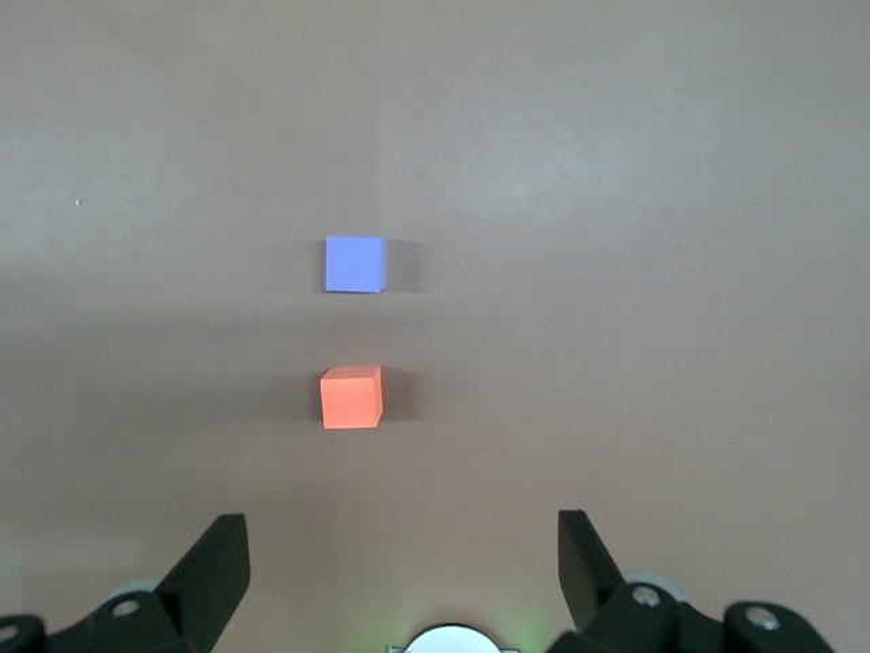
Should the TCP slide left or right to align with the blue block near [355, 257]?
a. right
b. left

b

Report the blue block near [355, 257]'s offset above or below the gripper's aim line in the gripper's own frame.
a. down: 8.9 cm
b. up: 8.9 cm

b

